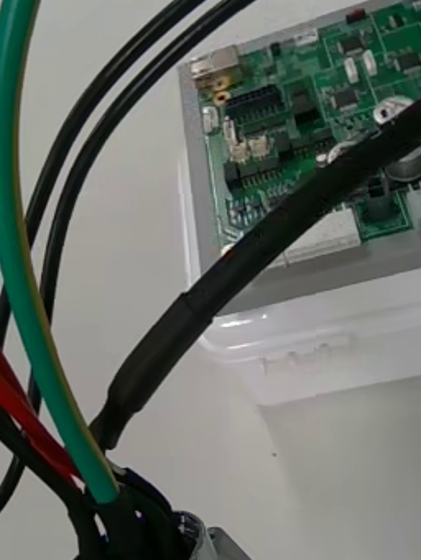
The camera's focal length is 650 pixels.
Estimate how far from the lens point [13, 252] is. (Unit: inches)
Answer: 3.3 inches, roughly.
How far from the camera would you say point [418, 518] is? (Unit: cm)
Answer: The camera is 34.2 centimeters from point [418, 518].
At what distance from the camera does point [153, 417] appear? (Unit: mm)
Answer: Roughly 419 millimeters from the viewpoint.
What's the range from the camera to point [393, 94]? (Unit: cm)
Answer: Point [393, 94] sits about 29.4 centimeters away.
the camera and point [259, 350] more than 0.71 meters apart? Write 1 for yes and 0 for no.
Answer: 0
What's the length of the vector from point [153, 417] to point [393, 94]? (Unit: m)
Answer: Somewhere around 0.245 meters.
